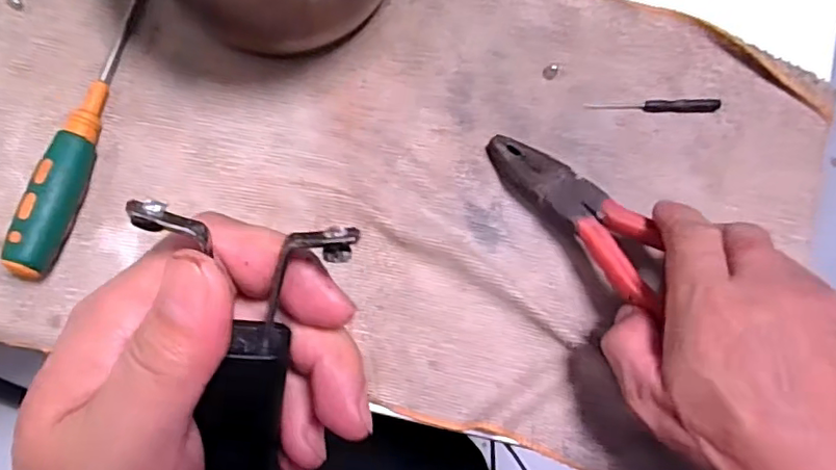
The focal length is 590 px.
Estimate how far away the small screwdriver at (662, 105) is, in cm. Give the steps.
Edges: (587, 108), (721, 106)
Physical size across the line of sight ≈ 8.3 cm
Size in pixels = √((721 - 587)² + (108 - 106)²) = 134 px
Depth = focal length · physical size / size in pixels = 590 · 8.3 / 134 = 36.5 cm
